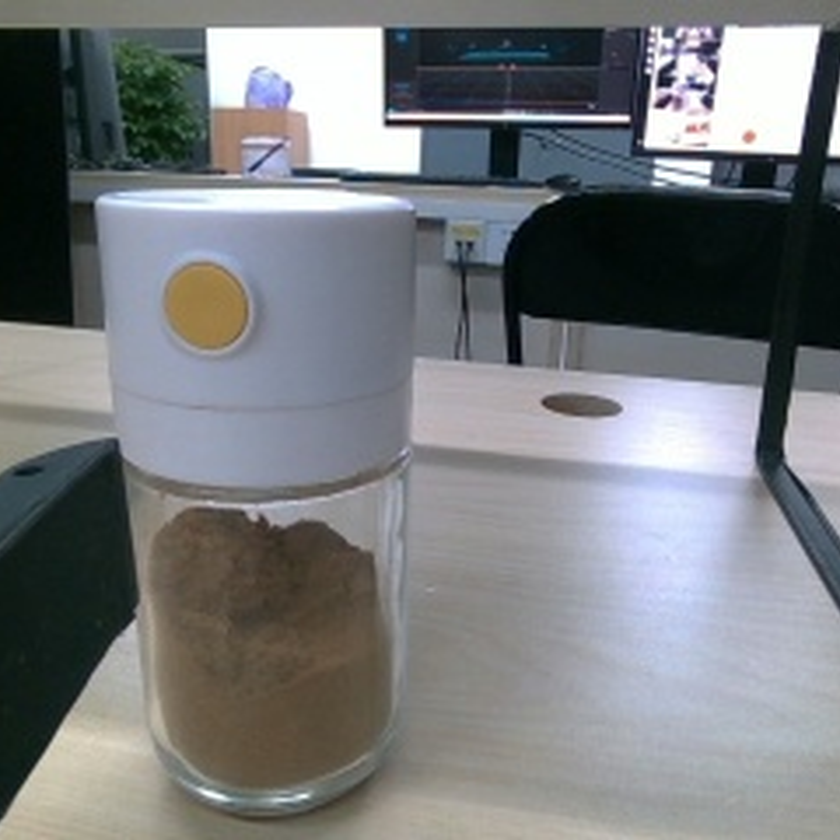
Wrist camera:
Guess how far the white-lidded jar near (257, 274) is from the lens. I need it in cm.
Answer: 12.2 centimeters
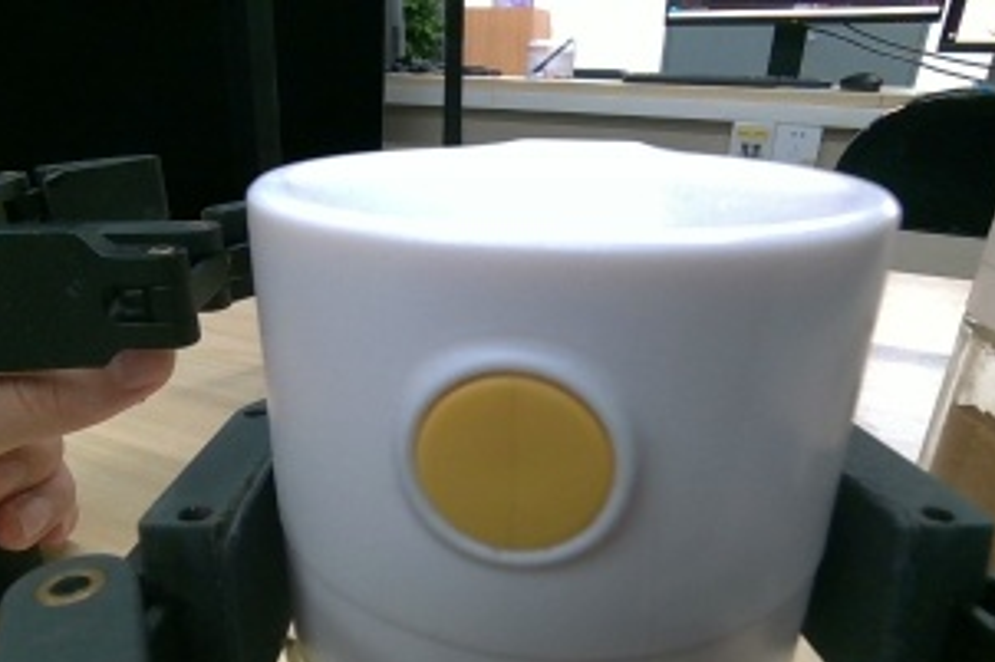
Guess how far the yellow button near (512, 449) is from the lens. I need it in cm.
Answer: 5.6 centimeters
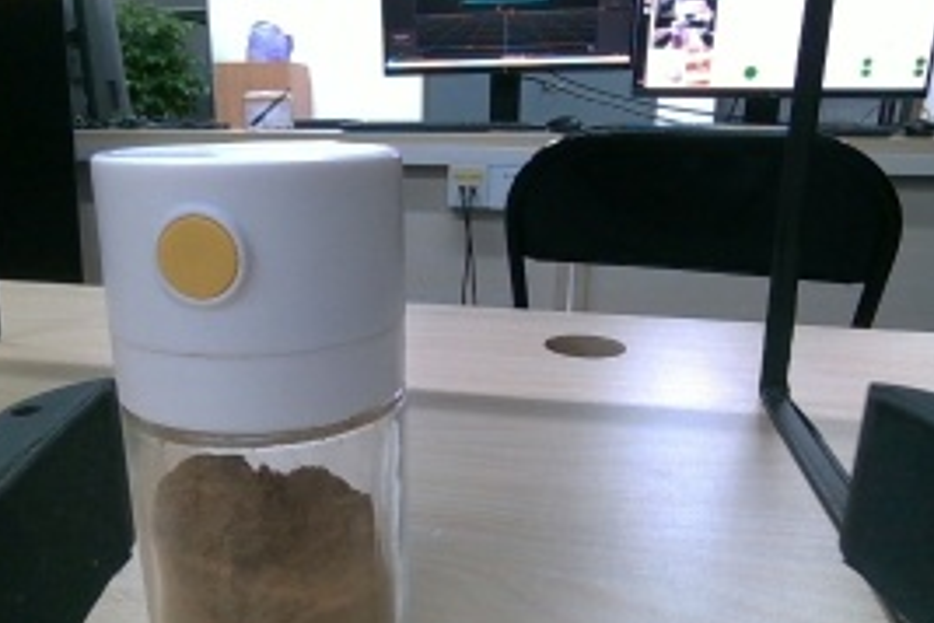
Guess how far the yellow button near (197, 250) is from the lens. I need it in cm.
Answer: 12.6 centimeters
